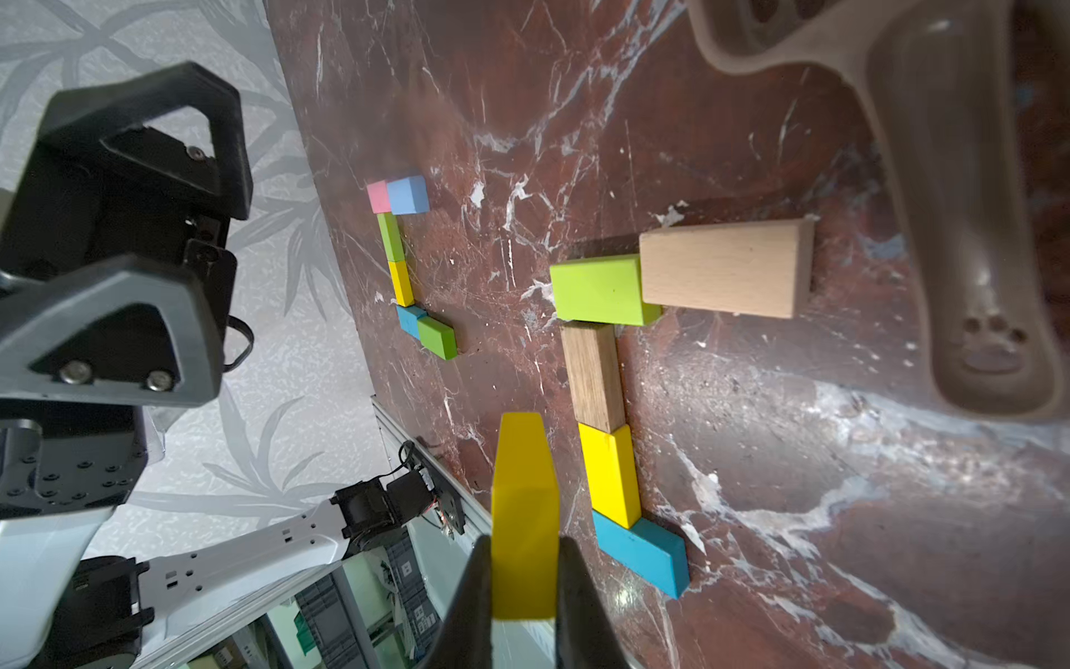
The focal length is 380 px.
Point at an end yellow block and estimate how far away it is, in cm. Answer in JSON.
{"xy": [525, 500], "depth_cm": 8.4}
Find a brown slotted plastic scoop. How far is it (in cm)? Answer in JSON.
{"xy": [923, 54], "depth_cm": 8.5}
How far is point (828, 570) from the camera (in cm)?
15.6
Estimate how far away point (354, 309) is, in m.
0.72
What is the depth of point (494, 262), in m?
0.29
